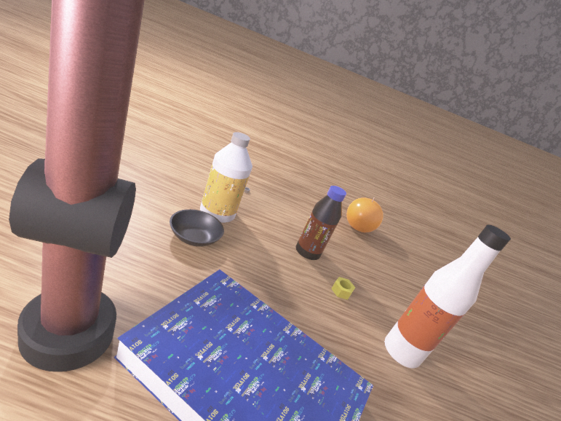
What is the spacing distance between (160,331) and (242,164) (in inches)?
12.20

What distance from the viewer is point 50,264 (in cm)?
31.1

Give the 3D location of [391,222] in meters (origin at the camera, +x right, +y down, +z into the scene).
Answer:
(0.279, 0.030, 0.919)

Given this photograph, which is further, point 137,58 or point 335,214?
point 137,58

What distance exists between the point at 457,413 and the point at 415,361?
3.09 inches

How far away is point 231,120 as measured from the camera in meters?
1.134

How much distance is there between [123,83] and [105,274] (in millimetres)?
310

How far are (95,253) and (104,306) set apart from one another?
123 mm

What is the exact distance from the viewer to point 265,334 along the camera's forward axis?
17.52 inches

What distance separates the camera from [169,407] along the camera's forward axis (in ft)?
1.205

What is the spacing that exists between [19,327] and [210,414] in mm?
203

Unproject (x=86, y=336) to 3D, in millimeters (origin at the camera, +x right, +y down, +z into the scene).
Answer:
(-194, 126, 363)

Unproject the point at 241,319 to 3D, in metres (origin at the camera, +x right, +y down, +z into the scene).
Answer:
(-0.048, 0.135, 0.452)

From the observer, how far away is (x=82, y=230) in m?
0.283

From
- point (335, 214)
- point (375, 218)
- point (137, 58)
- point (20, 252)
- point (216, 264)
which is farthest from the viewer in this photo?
point (137, 58)

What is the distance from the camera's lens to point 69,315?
343 mm

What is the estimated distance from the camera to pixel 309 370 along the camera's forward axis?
42.5 centimetres

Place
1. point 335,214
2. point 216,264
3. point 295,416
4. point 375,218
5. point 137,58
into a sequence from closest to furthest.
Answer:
point 295,416, point 216,264, point 335,214, point 375,218, point 137,58

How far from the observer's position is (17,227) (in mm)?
279

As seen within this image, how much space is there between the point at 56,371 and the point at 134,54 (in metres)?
0.308

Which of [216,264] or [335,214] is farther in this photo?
[335,214]

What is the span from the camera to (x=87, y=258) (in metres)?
0.315

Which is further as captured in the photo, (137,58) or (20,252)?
(137,58)
